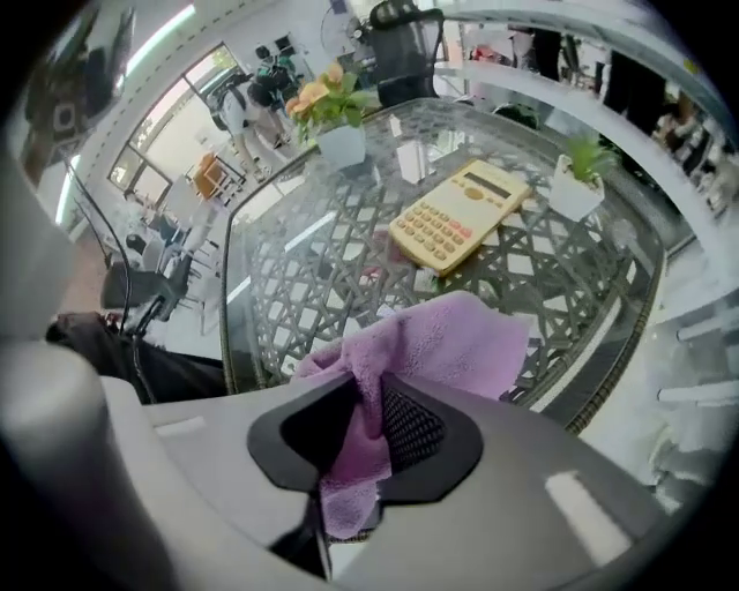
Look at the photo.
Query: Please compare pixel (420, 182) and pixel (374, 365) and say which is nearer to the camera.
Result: pixel (374, 365)
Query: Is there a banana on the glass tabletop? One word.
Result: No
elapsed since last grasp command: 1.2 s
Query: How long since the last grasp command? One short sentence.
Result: It's been 1.2 s since the last grasp command.
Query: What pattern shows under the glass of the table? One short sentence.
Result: It's an open woven lattice pattern.
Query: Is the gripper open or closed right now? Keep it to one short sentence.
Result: The gripper is closed on the purple cloth.
